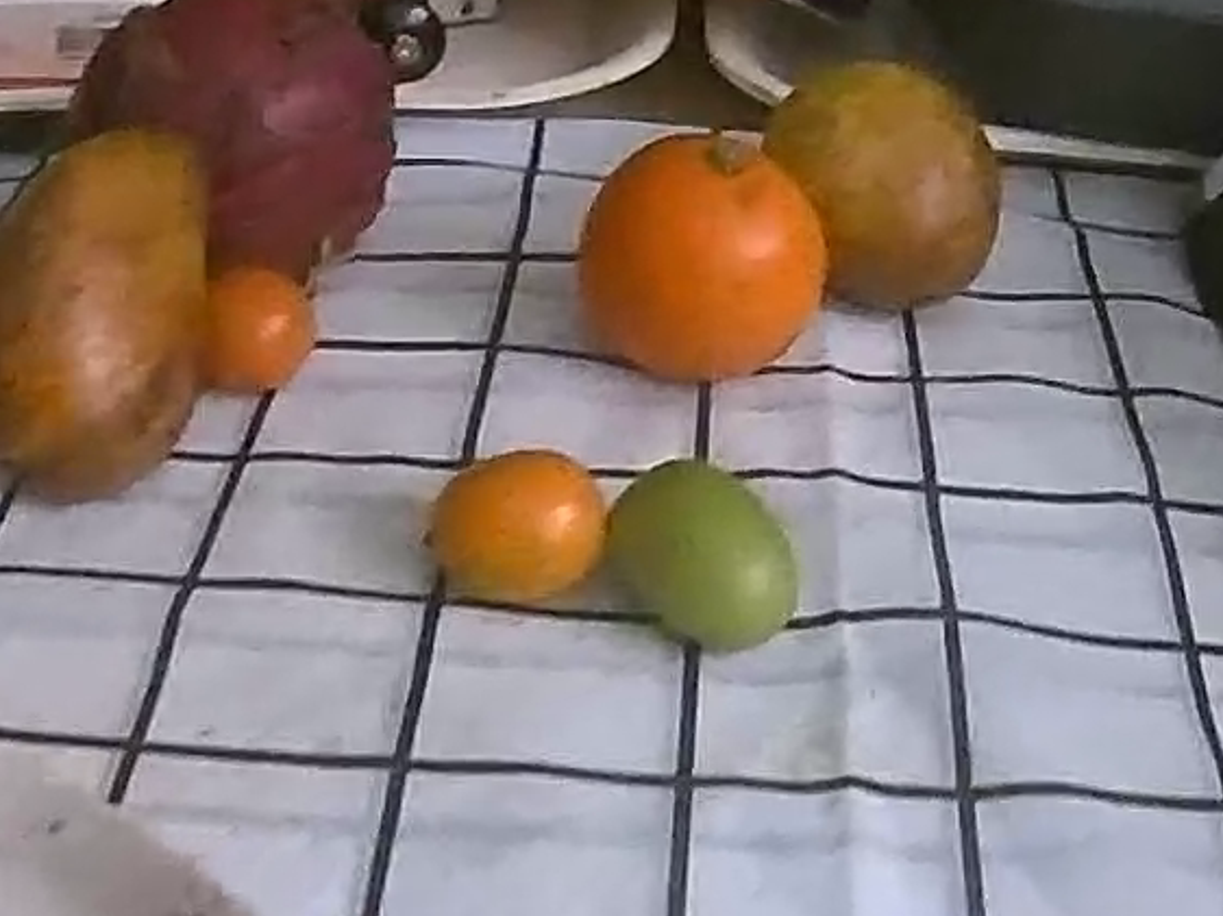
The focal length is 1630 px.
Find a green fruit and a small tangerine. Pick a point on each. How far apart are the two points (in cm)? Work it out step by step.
Green fruit: pixel (706, 549), depth ≈ 28.0 cm
Small tangerine: pixel (516, 527), depth ≈ 28.3 cm
Offset in the image plane ≈ 3.3 cm
Depth offset = 28.3 - 28.0 = 0.3 cm
Straight-line distance = √(offset in the image plane² + depth offset²) = √(3.3² + 0.3²) = 3.3 cm
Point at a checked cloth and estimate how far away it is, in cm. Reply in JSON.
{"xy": [930, 832], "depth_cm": 25.9}
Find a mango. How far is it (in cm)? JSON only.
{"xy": [85, 342], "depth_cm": 28.8}
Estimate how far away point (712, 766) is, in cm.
26.8
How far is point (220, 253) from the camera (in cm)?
33.3
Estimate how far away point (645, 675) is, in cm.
28.2
